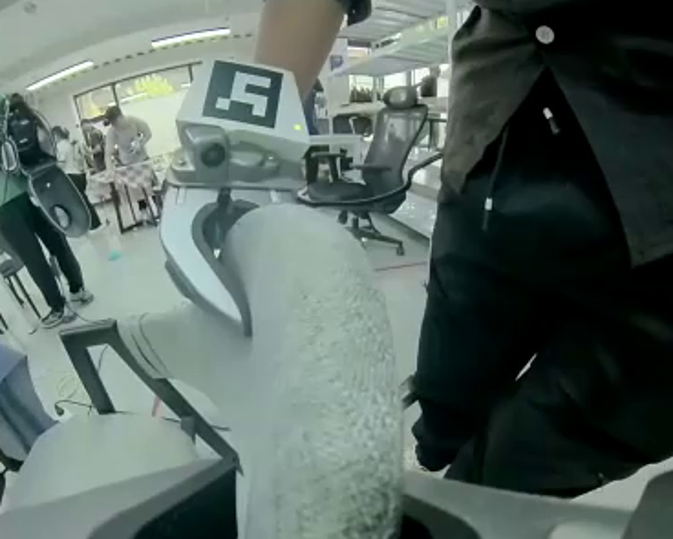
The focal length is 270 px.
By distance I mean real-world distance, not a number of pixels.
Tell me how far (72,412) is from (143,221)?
2.838 metres

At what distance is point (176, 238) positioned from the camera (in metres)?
0.140

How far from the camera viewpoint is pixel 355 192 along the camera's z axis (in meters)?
1.747

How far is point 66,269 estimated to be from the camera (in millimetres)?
1358

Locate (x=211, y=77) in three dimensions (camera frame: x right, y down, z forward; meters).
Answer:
(-0.076, -0.134, 0.160)

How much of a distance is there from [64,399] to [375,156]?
227.2 cm

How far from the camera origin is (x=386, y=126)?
1.856m

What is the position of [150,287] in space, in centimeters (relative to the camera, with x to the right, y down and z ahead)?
(-126.2, 8.8, 161.1)

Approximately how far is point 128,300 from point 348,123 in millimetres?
2715

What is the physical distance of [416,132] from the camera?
5.331ft

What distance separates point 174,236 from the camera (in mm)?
140

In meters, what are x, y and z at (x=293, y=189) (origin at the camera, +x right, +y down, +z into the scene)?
(-0.030, -0.060, 0.202)

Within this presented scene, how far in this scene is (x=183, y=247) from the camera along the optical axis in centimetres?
14.0

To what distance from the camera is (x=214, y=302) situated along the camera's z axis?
133 millimetres

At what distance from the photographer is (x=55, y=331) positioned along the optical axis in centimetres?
112.3
